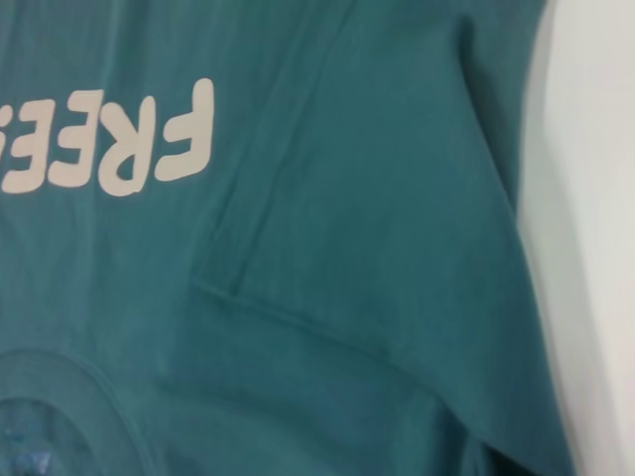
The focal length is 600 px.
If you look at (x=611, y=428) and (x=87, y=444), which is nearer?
(x=611, y=428)

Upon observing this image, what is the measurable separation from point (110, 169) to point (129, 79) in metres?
0.048

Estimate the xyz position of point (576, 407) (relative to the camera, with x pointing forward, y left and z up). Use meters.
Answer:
(0.195, -0.081, -0.053)

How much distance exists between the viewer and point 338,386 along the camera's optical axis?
0.227 m

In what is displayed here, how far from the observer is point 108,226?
0.304 metres

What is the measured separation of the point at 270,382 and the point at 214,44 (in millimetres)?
164

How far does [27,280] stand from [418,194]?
220mm

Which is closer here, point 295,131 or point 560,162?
point 560,162

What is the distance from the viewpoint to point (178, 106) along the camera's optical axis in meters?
0.298

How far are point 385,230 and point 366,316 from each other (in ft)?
0.110

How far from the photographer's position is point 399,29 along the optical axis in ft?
0.786

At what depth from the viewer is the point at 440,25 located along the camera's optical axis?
23.2 cm

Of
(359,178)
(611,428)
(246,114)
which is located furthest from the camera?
(246,114)

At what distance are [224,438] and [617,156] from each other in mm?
181

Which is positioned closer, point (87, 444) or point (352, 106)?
point (352, 106)

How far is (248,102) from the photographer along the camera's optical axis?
27.6cm

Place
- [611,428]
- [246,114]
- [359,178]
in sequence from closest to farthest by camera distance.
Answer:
[611,428] < [359,178] < [246,114]

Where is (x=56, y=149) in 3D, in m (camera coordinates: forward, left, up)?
(0.333, 0.146, 0.050)

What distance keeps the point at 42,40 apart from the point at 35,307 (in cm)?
16.0

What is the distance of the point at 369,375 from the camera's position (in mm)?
223

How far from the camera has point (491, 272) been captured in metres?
0.207

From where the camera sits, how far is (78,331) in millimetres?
299

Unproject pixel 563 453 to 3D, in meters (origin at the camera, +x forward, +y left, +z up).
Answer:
(0.190, -0.075, -0.067)
